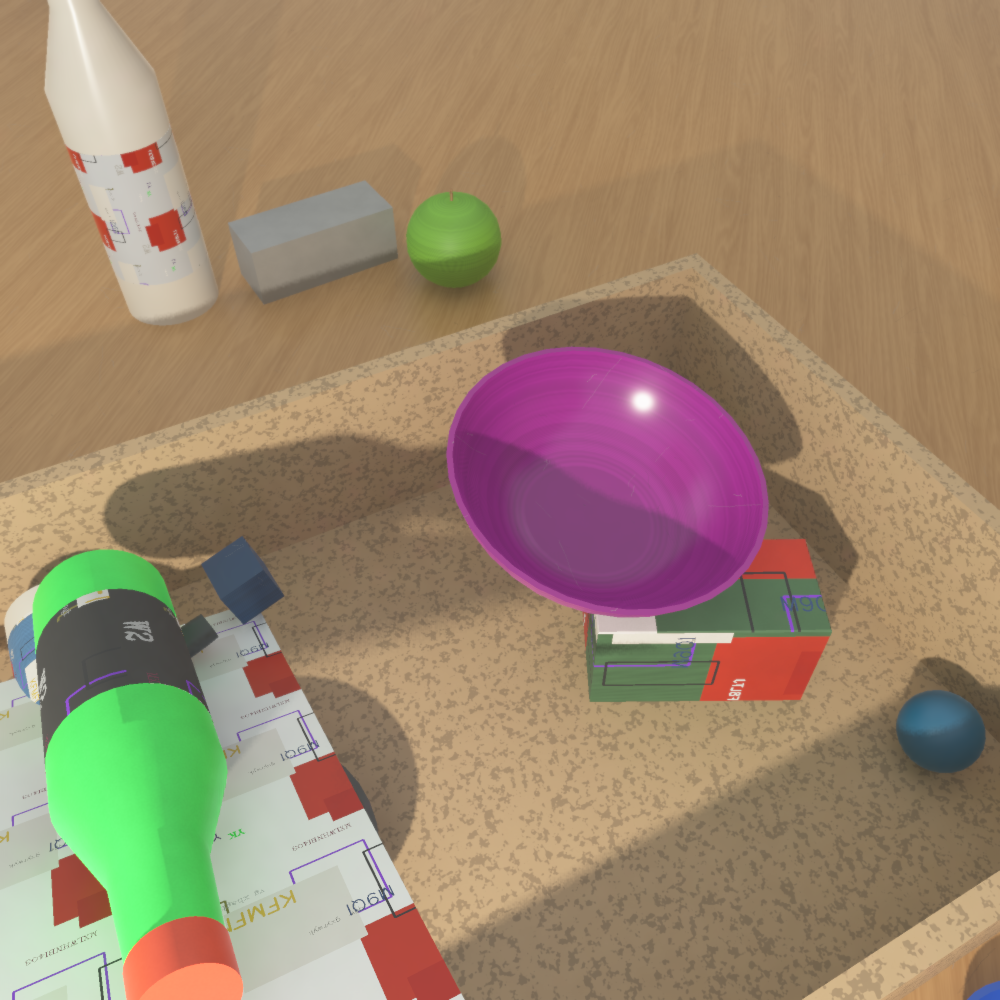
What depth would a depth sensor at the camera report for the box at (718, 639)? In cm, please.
47.2 cm
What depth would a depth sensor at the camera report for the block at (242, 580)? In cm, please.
47.3 cm
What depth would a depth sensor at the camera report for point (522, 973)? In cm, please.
42.8 cm
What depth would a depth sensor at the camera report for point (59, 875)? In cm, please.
33.7 cm
